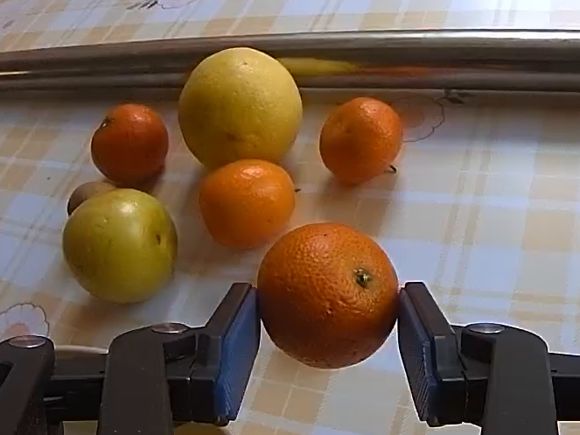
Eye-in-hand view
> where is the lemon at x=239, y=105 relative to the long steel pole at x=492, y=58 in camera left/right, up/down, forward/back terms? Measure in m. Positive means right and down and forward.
(-0.108, 0.022, -0.013)
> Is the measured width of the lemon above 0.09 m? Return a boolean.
False
